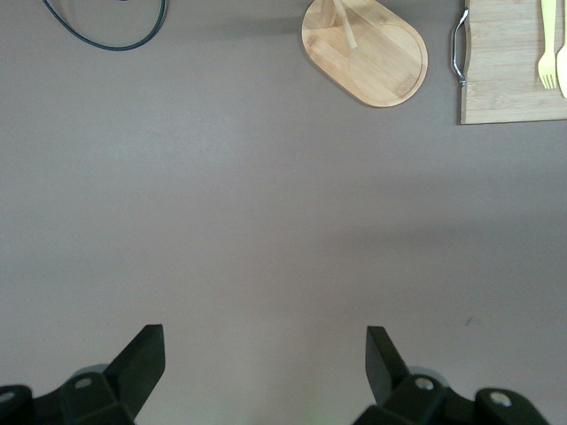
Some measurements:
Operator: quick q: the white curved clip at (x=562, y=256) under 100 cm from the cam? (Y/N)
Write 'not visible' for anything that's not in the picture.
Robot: not visible
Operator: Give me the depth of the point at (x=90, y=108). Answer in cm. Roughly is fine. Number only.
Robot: 59
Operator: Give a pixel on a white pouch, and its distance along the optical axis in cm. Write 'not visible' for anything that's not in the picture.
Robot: not visible
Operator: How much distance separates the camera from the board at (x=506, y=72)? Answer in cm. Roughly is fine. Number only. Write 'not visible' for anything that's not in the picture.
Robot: 55
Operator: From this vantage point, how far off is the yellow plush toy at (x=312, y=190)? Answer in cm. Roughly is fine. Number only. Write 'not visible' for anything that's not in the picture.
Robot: not visible
